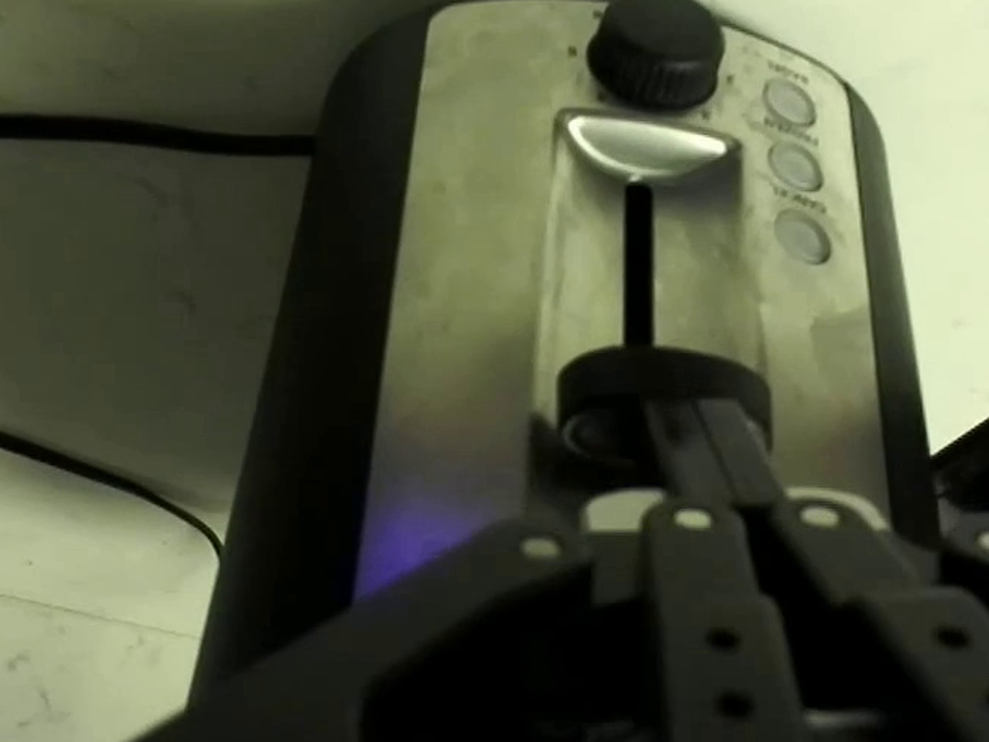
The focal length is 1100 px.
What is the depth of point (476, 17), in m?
0.258
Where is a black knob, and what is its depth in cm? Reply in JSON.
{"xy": [657, 36], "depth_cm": 23.5}
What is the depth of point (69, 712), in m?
0.598
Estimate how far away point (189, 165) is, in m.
0.335
